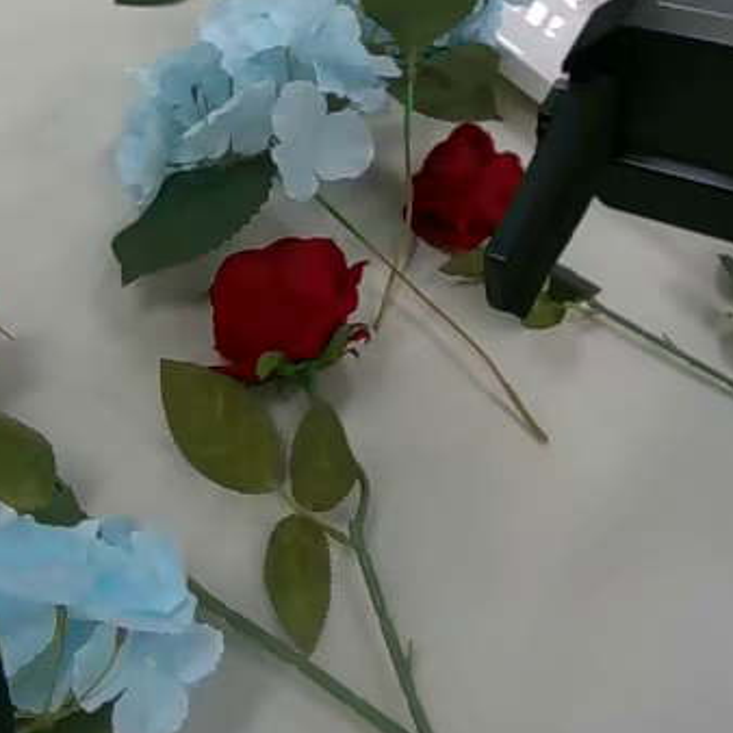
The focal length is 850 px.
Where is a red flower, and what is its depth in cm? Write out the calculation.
Pixel: (463, 189)
Endpoints: (432, 242), (492, 141)
Apparent size = √((492 − 432)² + (242 − 141)²) = 117 px
Real size ≈ 7.3 cm
Depth = focal length × real size / apparent size = 850 × 7.3 / 117 = 53.0 cm
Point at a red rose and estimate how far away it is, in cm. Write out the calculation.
Pixel: (296, 300)
Endpoints: (216, 325), (358, 284)
Apparent size = √((358 − 216)² + (325 − 284)²) = 148 px
Real size ≈ 7.1 cm
Depth = focal length × real size / apparent size = 850 × 7.1 / 148 = 40.8 cm
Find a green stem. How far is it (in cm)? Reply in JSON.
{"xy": [306, 666], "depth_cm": 36.0}
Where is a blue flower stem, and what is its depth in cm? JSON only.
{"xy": [408, 237], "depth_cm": 53.7}
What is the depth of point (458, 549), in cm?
42.2
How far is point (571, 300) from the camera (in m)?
0.543
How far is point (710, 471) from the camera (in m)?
0.519
